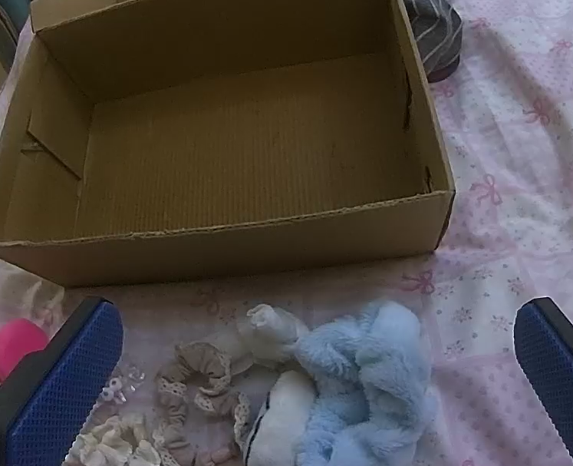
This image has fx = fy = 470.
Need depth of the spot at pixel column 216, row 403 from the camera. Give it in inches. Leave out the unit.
9.7
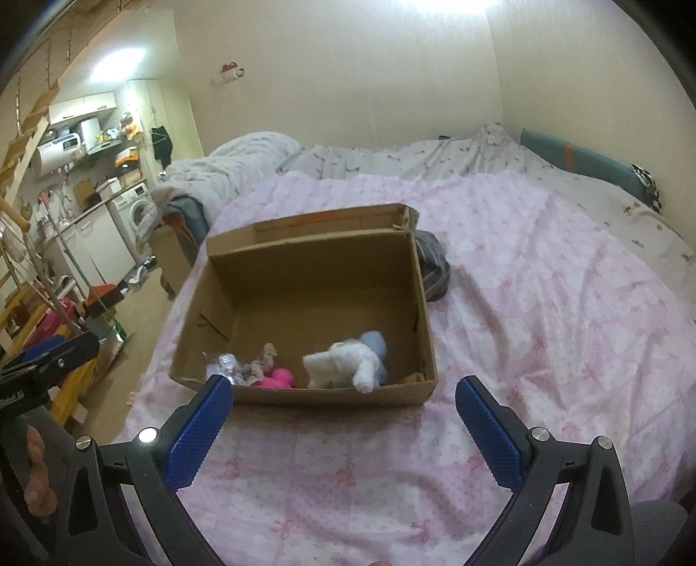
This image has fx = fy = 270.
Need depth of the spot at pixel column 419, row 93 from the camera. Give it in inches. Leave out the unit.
50.5
